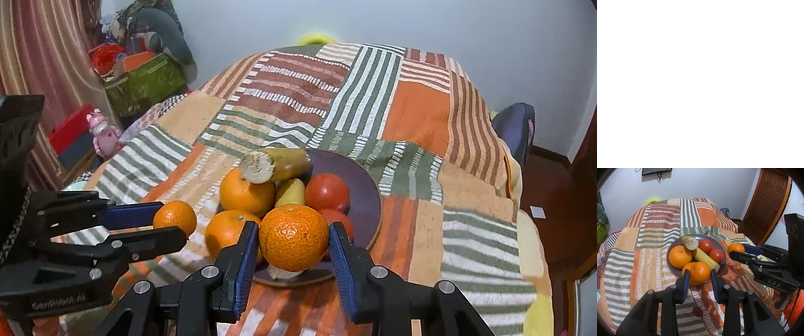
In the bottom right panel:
Of the banana at <705, 258> and the small orange at <700, 272>, the one sitting further away is the banana.
From the viewpoint of this photo, the small dark red fruit at <697, 311> is 14.6 centimetres away.
The straight-line distance between the bedcover at <655, 245> and the small orange at <700, 272> is 22.3 centimetres.
From the viewpoint of this photo, the dark purple plate at <675, 271> is 21.1 centimetres away.
The distance from the camera to the bedcover at <655, 245> is 27.1 centimetres.
Going straight from the small dark red fruit at <697, 311> to the banana at <705, 258> covers 14.1 centimetres.
Seen from the camera, of point <756, 235> and point <672, 203> the further one is point <756, 235>.
Relative to the camera, point <667, 196> sits at a depth of 87.2 centimetres.
